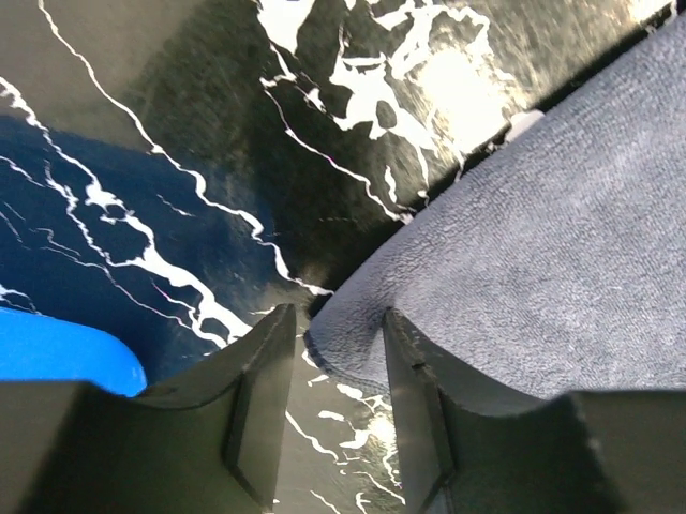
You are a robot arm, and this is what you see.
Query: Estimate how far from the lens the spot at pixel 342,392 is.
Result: 18.6 cm.
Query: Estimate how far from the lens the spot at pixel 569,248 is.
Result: 14.7 cm.
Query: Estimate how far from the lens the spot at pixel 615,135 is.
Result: 12.7 cm.
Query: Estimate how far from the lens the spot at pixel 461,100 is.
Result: 12.8 cm.
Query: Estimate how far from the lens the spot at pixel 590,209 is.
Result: 14.0 cm.
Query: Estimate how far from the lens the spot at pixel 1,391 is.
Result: 3.4 cm.
